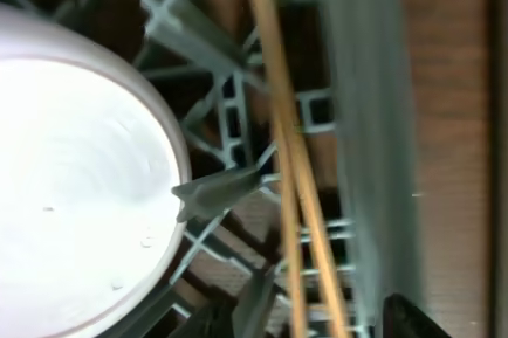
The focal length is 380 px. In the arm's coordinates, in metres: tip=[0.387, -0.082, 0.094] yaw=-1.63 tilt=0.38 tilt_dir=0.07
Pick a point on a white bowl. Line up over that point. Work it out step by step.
White bowl: pixel (56, 154)
Going straight down, the gripper lands at: (308, 238)
Error right in the picture ≈ -0.070 m
Error up in the picture ≈ 0.039 m
Picture right, in the arm's axes = (cos(yaw), sin(yaw)) = (cos(-1.63), sin(-1.63)) = (-0.059, -0.998)
Picture up, in the arm's axes = (-sin(yaw), cos(yaw)) = (0.998, -0.059)
Move = error right * picture right + error up * picture up = -0.070 * (-0.059, -0.998) + 0.039 * (0.998, -0.059) = (0.043, 0.068) m
Goal = tip + move = (0.387, -0.082) + (0.043, 0.068) = (0.430, -0.014) m
Length of the move = sqrt(0.043^2 + 0.068^2) = 0.080 m
Already lined up (within 0.02 m)? 0.080 >= 0.02, so no
